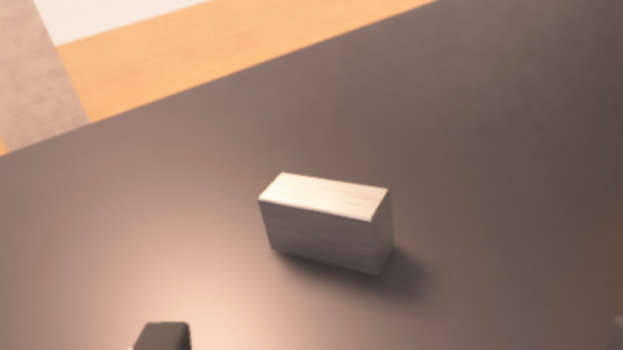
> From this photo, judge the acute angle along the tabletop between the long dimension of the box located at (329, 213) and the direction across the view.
Around 27°.
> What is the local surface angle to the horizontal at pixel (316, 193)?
Around 0°.
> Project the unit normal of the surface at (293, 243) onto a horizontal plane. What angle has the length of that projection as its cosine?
Around 0°.
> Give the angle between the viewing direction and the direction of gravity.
Around 58°.
